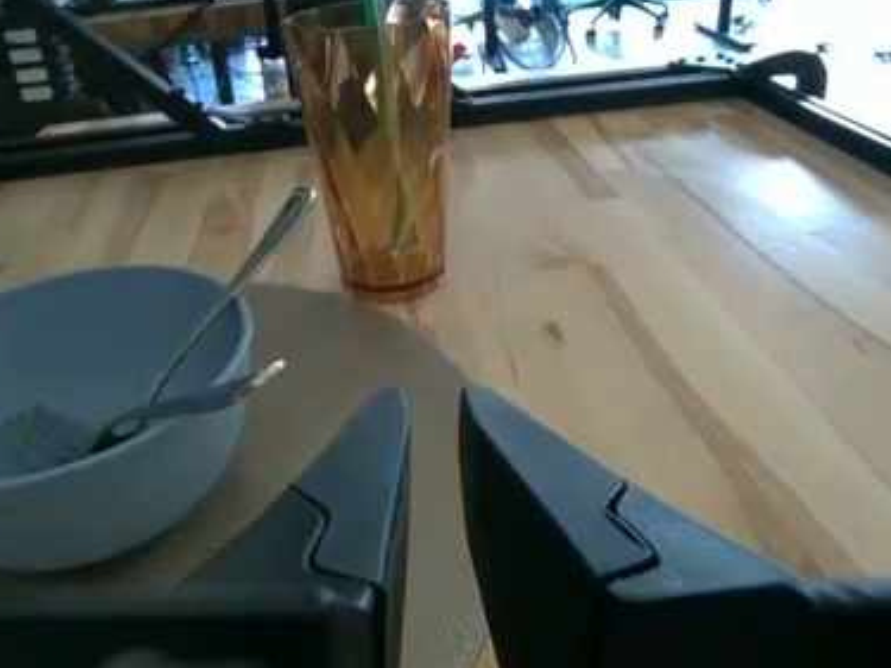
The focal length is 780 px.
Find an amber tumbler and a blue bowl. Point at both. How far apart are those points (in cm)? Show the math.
Amber tumbler: pixel (374, 139), depth ≈ 40.0 cm
Blue bowl: pixel (62, 345), depth ≈ 35.5 cm
Offset across the image ≈ 17.6 cm
Depth offset = 40.0 - 35.5 = 4.5 cm
Distance = sqrt(offset across the image^2 + depth offset^2) = sqrt(17.6^2 + 4.5^2) = 18.2 cm
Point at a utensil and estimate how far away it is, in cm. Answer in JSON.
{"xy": [36, 440], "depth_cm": 33.9}
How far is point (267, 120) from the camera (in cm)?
72.7
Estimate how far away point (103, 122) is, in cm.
82.2
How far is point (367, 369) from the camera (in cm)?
39.2
